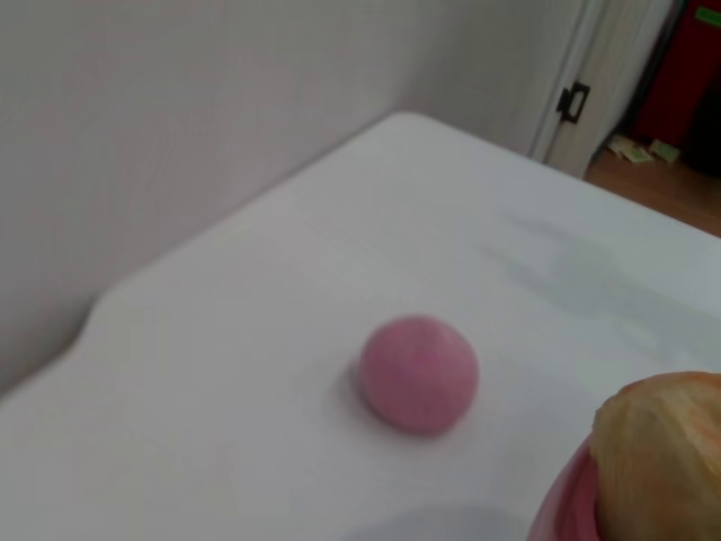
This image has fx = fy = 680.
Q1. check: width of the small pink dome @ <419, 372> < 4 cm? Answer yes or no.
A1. No

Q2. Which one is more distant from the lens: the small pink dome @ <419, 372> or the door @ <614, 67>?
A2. The door

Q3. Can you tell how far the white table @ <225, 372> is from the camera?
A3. 38.8 cm

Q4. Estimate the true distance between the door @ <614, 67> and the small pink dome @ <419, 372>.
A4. 193.5 cm

